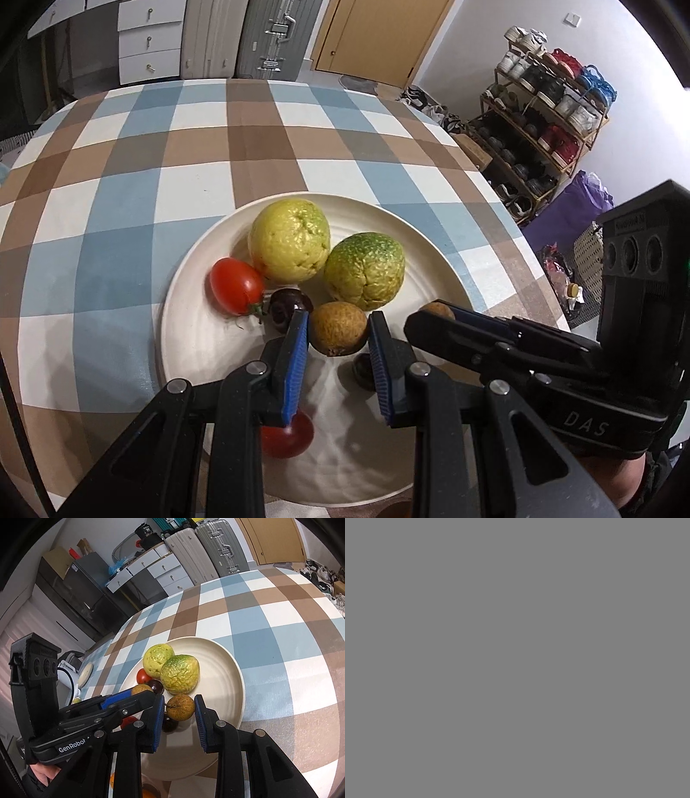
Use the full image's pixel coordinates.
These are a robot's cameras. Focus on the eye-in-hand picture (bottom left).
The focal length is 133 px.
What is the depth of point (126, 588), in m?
1.760
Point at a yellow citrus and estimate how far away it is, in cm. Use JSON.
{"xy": [157, 660], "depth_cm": 18.6}
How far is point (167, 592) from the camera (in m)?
1.601
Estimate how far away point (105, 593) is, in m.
1.525
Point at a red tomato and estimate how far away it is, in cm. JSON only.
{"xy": [143, 676], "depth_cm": 21.2}
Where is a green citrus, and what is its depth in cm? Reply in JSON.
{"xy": [180, 674], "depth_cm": 15.0}
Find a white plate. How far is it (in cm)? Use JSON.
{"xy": [228, 673], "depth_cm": 15.4}
